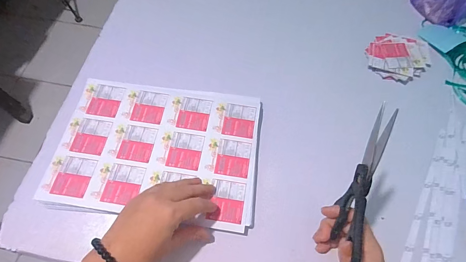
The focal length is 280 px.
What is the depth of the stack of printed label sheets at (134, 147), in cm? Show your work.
Endpoints: (51, 158), (255, 188)
True span ≈ 31.8 cm
Apparent span = √((255 - 51)² + (188 - 158)²) = 206 px
Distance from the camera = focal length × true span / apparent span = 280 × 31.8 / 206 = 43.2 cm
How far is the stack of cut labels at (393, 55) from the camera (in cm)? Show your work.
Endpoints: (367, 58), (430, 58)
True span ≈ 12.1 cm
Apparent span = 430 - 367 = 63 px
Distance from the camera = focal length × true span / apparent span = 280 × 12.1 / 63 = 53.8 cm
